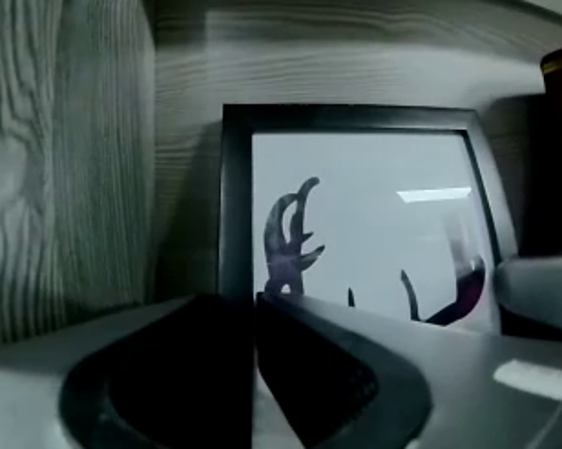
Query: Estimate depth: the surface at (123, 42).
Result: 8.8 cm
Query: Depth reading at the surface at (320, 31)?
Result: 13.6 cm
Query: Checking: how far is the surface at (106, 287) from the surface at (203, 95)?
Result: 11.0 cm
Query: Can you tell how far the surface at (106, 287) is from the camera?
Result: 9.1 cm
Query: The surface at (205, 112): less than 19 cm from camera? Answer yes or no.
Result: Yes
